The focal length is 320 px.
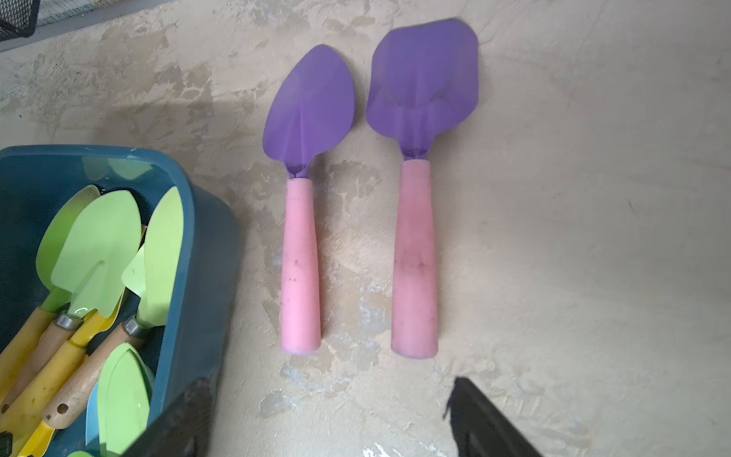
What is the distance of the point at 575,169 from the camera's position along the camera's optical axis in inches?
7.51

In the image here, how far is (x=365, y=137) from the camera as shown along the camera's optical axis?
0.227 metres

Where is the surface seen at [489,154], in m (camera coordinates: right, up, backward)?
(0.074, 0.042, -0.203)

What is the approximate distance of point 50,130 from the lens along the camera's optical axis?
1.079 feet

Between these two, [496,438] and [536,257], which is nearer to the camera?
[496,438]

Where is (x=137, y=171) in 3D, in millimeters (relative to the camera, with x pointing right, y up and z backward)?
(-156, 36, -202)

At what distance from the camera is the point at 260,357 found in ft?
0.719

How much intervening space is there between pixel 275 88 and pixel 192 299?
17.0 centimetres

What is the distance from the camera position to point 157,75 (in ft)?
0.969

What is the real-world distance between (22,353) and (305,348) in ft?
0.891

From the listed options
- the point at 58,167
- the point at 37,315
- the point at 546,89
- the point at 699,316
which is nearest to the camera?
the point at 699,316

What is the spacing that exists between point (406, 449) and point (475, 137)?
0.579 feet

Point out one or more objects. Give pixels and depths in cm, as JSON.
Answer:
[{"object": "pointed purple shovel", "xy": [310, 105], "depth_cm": 21.6}, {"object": "square purple shovel", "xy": [425, 79], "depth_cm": 19.6}]

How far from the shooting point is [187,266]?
6.28 inches

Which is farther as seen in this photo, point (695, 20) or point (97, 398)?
point (97, 398)

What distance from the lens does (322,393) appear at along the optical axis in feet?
0.672

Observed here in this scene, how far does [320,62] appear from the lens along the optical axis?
0.777ft

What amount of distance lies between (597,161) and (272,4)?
0.270 metres
